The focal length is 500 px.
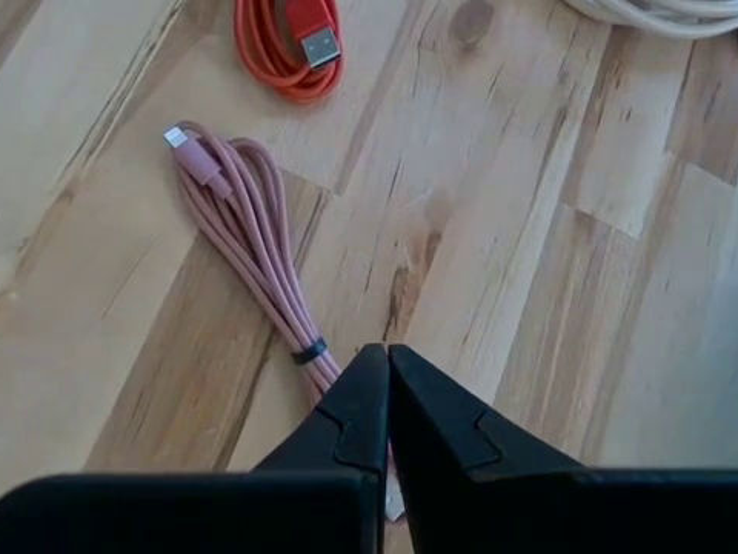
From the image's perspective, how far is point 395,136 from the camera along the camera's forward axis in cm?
21.0

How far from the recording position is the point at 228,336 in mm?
180

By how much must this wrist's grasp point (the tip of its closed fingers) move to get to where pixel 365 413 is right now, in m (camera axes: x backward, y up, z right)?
(0.037, -0.001, -0.005)

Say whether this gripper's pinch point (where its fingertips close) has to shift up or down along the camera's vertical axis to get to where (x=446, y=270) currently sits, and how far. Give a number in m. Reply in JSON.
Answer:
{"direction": "up", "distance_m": 0.022}

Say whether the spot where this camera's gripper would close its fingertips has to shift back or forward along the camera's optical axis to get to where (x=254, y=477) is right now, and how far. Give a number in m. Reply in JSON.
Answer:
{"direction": "back", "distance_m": 0.075}

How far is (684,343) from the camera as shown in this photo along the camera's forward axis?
23.2cm

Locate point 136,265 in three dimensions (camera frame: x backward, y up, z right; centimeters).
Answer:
(-17.6, 0.4, -8.5)

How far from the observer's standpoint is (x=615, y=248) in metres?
0.230

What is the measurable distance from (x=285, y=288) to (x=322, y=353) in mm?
27

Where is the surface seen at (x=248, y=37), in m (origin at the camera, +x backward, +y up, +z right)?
(-0.193, 0.094, -0.048)

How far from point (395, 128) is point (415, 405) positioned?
0.511 ft

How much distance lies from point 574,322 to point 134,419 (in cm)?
18.0

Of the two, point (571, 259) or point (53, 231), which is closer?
point (53, 231)

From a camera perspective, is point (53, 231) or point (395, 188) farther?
point (395, 188)

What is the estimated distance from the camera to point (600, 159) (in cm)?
23.5

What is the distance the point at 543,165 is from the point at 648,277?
7.0 centimetres

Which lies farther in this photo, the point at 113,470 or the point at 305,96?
the point at 305,96

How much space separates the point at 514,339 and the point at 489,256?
36mm

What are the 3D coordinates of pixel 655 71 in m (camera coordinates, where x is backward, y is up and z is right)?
(-0.251, 0.101, 0.141)

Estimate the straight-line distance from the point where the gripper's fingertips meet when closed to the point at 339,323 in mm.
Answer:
84

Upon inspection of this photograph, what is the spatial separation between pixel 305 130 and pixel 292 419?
0.371 ft

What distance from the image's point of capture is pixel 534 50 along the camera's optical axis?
23.5 centimetres

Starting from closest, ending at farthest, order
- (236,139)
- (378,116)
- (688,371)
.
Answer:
(236,139) → (378,116) → (688,371)

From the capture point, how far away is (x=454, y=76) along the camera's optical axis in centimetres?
22.1

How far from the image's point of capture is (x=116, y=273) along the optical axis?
0.174m

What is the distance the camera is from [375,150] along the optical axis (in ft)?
0.678

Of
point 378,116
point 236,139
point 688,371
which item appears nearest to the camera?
point 236,139
